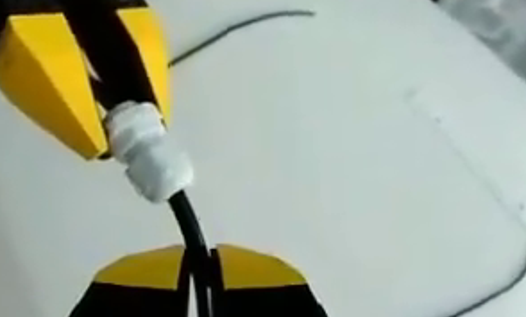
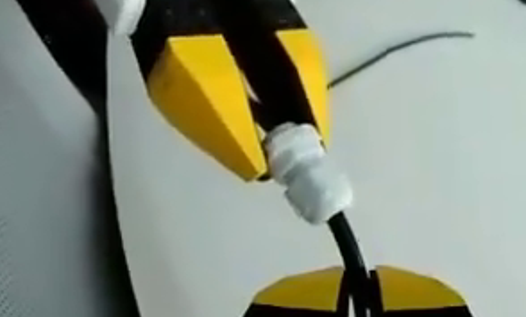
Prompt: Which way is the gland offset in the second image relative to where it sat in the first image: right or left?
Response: right

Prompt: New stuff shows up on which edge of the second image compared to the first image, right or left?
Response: left

